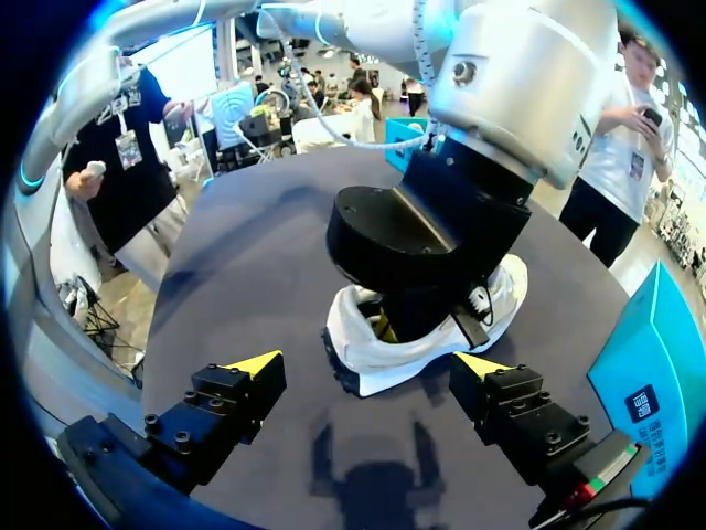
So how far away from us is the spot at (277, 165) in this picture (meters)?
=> 0.715 m.
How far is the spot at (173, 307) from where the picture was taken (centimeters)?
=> 30.4 cm.
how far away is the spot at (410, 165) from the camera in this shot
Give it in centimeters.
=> 13.6 cm.
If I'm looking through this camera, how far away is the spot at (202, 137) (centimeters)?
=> 219.1 cm.
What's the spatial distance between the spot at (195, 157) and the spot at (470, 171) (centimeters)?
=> 458.5 cm.
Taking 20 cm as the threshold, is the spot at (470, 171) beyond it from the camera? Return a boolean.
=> False
